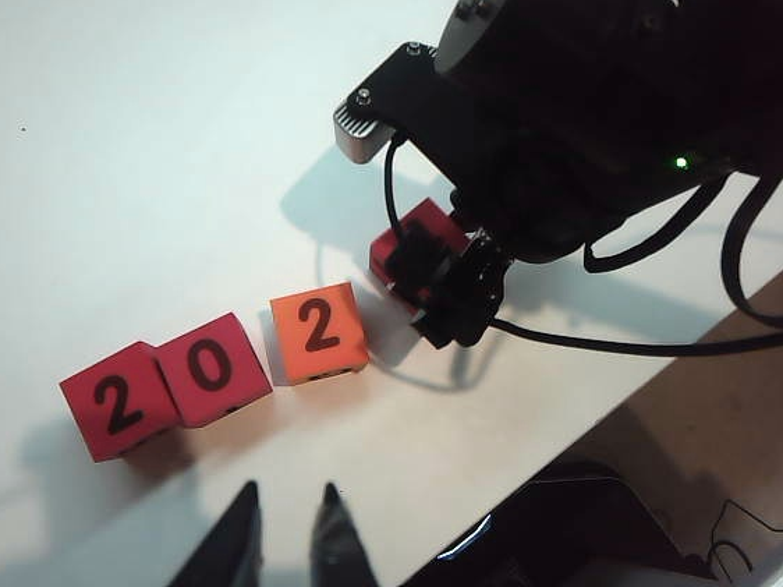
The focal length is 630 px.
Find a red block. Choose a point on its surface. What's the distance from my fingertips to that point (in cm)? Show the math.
Where the fingertips would meet: at (289, 507), depth ≈ 9.5 cm
Red block: at (211, 367), depth ≈ 37.3 cm
Ahead = object depth - fingertip depth = 37.3 - 9.5 = 27.8 cm
Right of the fingertips ≈ -7.4 cm
Down from the fingertips ≈ 2.9 cm
Total distance = √(ahead² + right² + down²) = √(27.8² + (-7.4)² + 2.9²) = 28.9 cm
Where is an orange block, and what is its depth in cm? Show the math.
Position in the image: (319, 329)
Opposite edges: (278, 343), (361, 324)
Apparent size = √((361 - 278)² + (343 - 324)²) = 85 px
Real size ≈ 5.1 cm
Depth = focal length × real size / apparent size = 630 × 5.1 / 85 = 37.8 cm
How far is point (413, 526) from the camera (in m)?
0.40
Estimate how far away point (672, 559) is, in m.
1.00
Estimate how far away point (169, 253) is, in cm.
44.3
